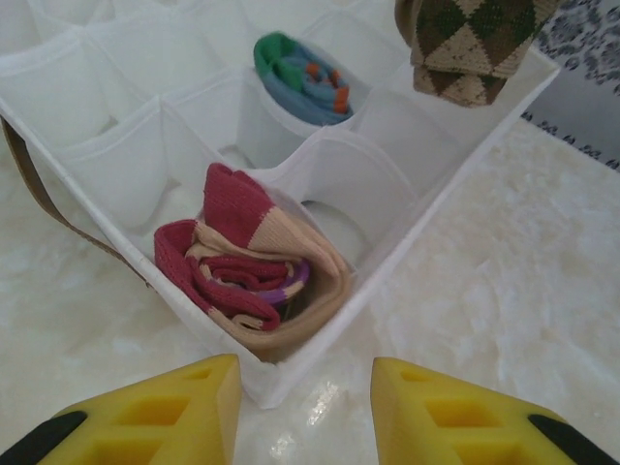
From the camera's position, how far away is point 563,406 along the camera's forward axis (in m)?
0.263

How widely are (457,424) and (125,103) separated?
27.1 centimetres

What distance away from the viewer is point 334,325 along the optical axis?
0.148 meters

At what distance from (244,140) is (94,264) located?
13.5 centimetres

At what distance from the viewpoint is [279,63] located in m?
0.239

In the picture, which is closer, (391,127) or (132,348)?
(132,348)

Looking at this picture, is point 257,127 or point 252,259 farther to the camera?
point 257,127

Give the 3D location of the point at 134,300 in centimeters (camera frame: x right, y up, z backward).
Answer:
(-10.9, -4.2, -24.4)

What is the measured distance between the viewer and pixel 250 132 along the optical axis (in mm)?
275

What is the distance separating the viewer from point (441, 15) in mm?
177

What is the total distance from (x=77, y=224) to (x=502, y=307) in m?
0.321

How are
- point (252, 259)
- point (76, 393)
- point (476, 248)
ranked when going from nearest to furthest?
point (252, 259)
point (76, 393)
point (476, 248)

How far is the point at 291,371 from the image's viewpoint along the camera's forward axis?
13.8 centimetres

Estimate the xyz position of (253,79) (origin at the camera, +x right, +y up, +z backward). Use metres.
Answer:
(-0.033, 0.104, -0.253)

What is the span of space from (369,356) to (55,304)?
0.665 ft

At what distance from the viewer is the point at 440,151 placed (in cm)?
28.2

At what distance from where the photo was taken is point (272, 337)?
0.153 metres
